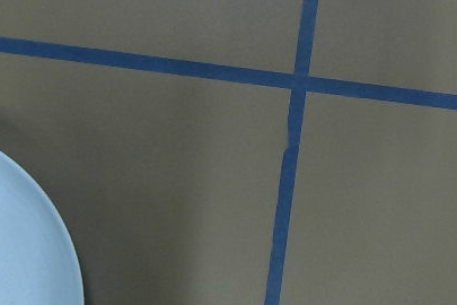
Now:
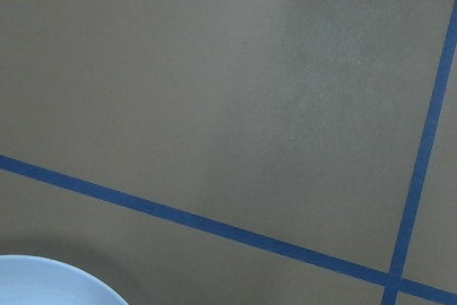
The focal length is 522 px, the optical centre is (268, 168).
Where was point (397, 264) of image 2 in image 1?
[302, 65]
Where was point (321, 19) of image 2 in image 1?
out of view
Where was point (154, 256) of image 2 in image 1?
[30, 100]
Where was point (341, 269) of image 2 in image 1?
[241, 78]
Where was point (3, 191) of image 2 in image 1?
out of view
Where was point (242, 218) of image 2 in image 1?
[120, 40]
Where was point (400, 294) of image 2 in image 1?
[308, 93]
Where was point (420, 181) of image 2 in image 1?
out of view
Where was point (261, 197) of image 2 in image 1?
[137, 11]
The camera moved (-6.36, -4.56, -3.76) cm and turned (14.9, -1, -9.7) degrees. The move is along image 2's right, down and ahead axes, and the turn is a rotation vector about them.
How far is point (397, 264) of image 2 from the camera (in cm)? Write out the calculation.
Match in image 1: (302, 65)
Lens distortion: small
Corrected for the turn = (302, 65) rotated by (-14.9, 1, 9.7) degrees = (316, 209)
Parallax in x = 316 - 397 = -81 px
Pixels from centre = 316 - 268 = 48 px
Depth = (focal length * move right - pixels from centre * move ahead) / parallax = (522 * (-6.36) - 48 * (-3.76)) / (-81) = (-3319.92 - (-180.48)) / (-81) = -3139.44 / (-81) = 38.8 cm
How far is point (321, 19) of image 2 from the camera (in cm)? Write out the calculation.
Match in image 1: out of view, so can't triangulate
Depth: about 43.6 cm
